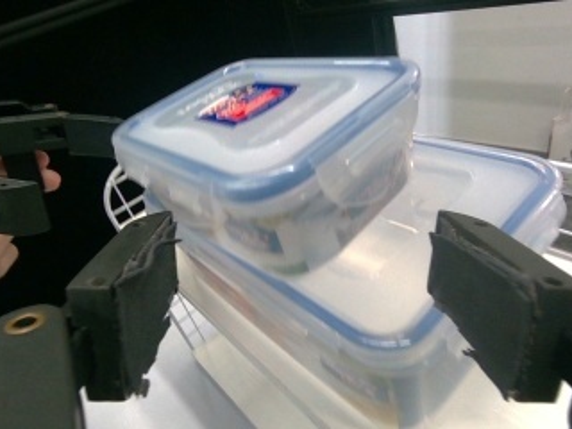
Out of point (93,56) and point (419,49), the one further from the camera is point (419,49).
Going straight from point (176,59) to point (419,49) covers 1.066m.
The direct distance between point (483,277) and point (93,56) works out to 1.153m.
Point (469,75) has a depth from the camera of 1.582m.
Point (569,47) sits 1.296m from the camera.
The camera's distance to point (483,277) comes out to 0.080m.
